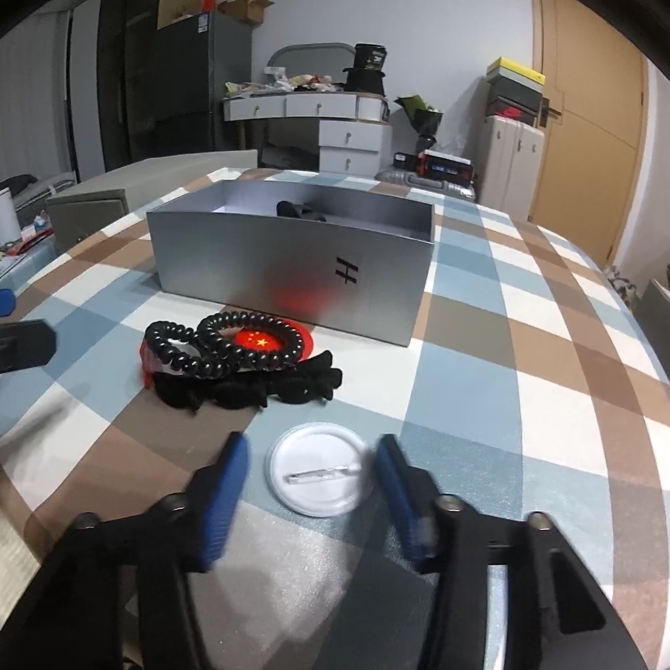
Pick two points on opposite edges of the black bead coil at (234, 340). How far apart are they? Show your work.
True size ≈ 5.1 cm
Edges: (197, 338), (303, 344)
Size in the image = √((303 - 197)² + (344 - 338)²) = 106 px
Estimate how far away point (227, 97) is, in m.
1.397
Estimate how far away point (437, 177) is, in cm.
116.5
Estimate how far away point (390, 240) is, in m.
0.142
